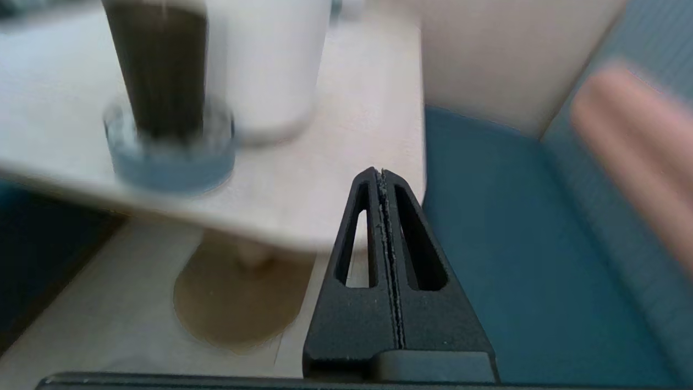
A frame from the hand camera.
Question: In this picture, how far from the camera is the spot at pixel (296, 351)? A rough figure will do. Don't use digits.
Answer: one hundred one centimetres

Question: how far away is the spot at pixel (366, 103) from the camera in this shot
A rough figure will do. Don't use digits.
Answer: sixty-one centimetres

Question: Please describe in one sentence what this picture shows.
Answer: A closed black gripper is seen in front of a blurred scene containing a light-coloured table with containers on it and a blue seat to the right.

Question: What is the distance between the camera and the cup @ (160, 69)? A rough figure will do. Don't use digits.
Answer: twenty-nine centimetres

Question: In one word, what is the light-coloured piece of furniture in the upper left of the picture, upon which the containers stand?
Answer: Table

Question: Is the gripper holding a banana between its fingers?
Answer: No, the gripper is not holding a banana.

